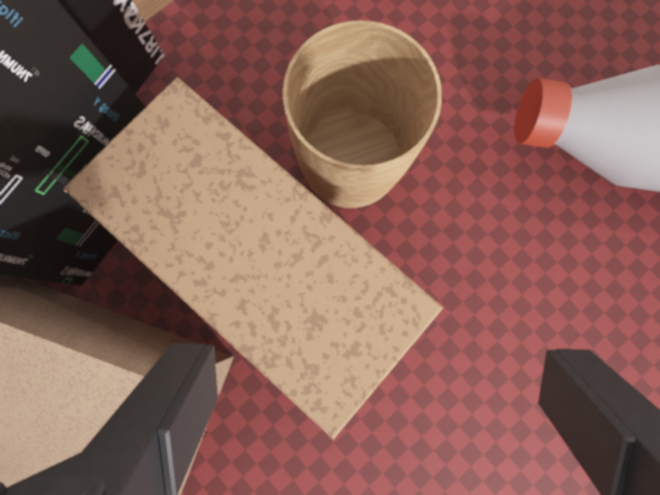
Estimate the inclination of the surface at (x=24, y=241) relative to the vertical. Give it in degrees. 0°
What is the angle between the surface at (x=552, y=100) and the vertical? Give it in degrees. 85°
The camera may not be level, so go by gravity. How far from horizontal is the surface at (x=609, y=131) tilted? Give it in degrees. 45°
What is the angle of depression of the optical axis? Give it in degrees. 81°
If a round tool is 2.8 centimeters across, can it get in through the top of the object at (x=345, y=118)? yes
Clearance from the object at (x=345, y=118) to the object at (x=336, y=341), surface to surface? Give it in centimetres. 1.3 centimeters
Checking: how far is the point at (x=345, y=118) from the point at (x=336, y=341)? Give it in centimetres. 13.4 centimeters
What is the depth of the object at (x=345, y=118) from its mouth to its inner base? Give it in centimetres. 6.7 centimeters
